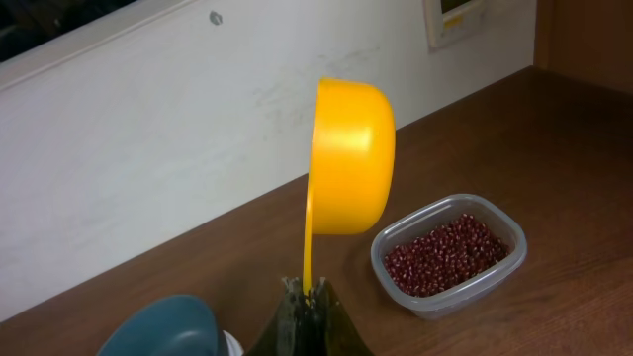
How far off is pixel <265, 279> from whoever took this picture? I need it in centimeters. Maybe 51.2cm.
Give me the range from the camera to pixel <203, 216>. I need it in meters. Close to 0.669m.
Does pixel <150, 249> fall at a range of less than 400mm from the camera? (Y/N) N.
